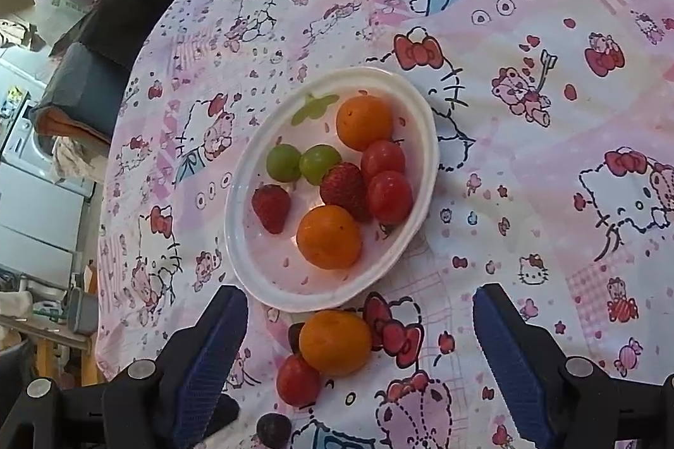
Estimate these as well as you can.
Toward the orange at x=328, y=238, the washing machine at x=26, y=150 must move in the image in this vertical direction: down.
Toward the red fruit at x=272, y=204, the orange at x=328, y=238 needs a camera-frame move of 51 millimetres left, 19 millimetres up and 65 millimetres forward.
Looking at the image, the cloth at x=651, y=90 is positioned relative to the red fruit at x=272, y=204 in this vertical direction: up.
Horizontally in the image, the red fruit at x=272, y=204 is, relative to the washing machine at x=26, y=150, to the right.
